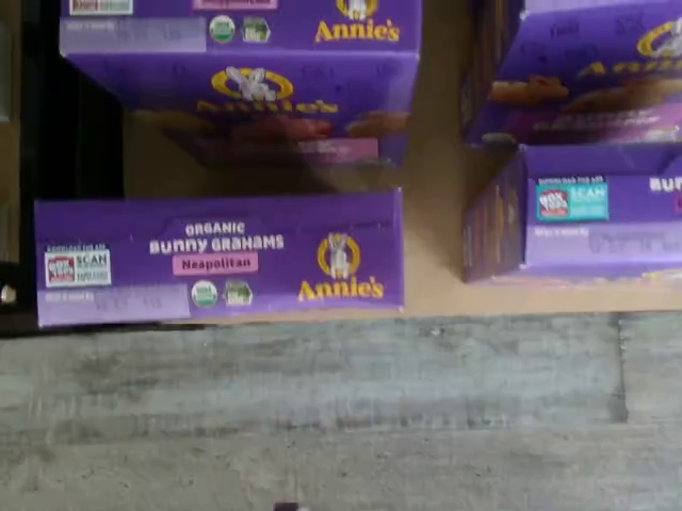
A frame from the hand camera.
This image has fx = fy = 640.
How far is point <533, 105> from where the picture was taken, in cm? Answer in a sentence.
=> The z-distance from the camera to point <533, 105> is 34.5 centimetres.
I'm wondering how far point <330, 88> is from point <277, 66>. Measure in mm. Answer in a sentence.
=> Going straight from point <277, 66> to point <330, 88> covers 31 millimetres.
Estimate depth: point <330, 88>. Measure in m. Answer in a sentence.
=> In camera coordinates, point <330, 88> has a depth of 0.276 metres.
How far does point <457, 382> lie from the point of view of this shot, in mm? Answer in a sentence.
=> From the lens, point <457, 382> is about 495 millimetres away.
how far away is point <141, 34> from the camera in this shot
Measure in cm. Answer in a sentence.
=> From where the picture was taken, point <141, 34> is about 24.4 centimetres away.
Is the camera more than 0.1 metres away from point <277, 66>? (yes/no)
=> Yes.
